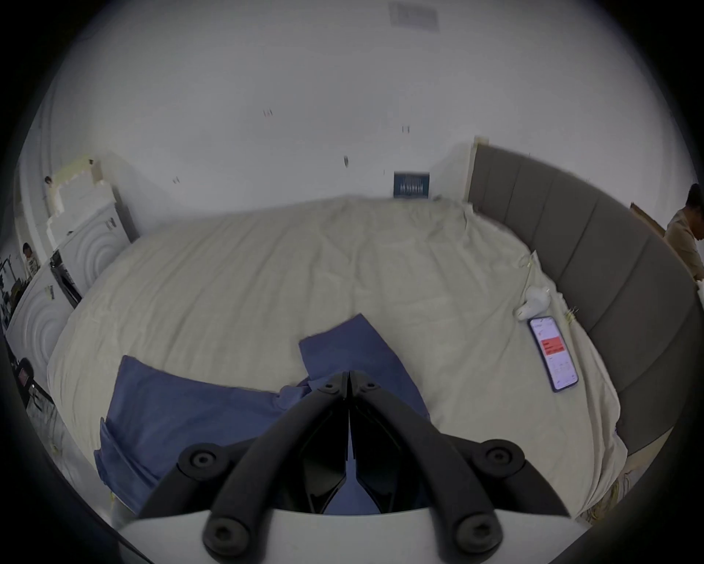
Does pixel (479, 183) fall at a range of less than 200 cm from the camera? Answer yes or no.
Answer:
yes
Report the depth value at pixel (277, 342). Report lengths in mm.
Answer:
Approximately 344 mm.
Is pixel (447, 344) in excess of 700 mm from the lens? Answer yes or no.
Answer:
no
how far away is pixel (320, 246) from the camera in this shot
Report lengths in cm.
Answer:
Pixel (320, 246) sits about 57.5 cm away.
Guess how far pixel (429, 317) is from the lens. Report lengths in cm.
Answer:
It's about 36.7 cm away.
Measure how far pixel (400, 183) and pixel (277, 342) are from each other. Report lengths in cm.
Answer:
I'd say 88.4 cm.
